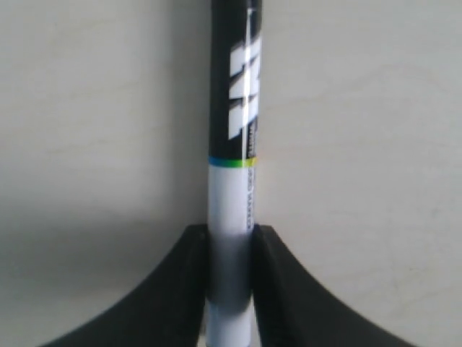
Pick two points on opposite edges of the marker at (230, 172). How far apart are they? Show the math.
Actual size ≈ 1.3 cm
Endpoints: (208, 172), (254, 173)
Size in the image = √((254 − 208)² + (173 − 172)²) = 46 px
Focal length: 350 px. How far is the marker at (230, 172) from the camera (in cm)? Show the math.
Distance = focal length × actual size / size in the image = 350 × 1.3 / 46 = 9.9 cm
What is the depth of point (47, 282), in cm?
13.0
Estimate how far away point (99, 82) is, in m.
0.11
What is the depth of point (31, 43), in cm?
11.2
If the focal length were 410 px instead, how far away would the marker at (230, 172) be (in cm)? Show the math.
Distance = focal length × actual size / size in the image = 410 × 1.3 / 46 = 11.6 cm
